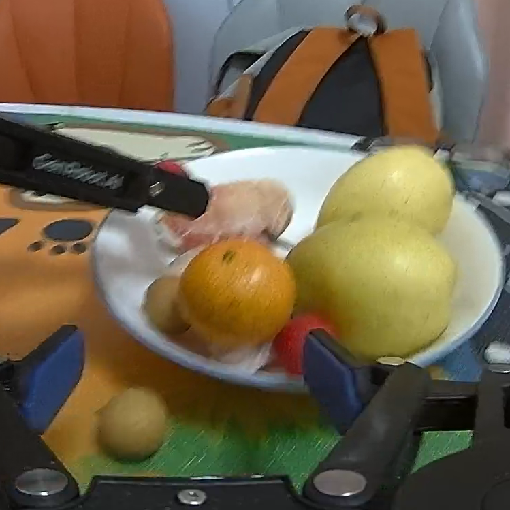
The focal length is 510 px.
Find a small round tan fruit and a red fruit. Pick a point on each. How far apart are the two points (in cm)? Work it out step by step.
Small round tan fruit: pixel (133, 423), depth ≈ 17.3 cm
Red fruit: pixel (288, 346), depth ≈ 18.3 cm
Offset in the image plane ≈ 6.3 cm
Depth offset = 18.3 − 17.3 = 1.0 cm
Straight-line distance = √(offset in the image plane² + depth offset²) = √(6.3² + 1.0²) = 6.4 cm
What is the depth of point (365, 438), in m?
0.07
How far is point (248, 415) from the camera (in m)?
0.20
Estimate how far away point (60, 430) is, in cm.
19.4
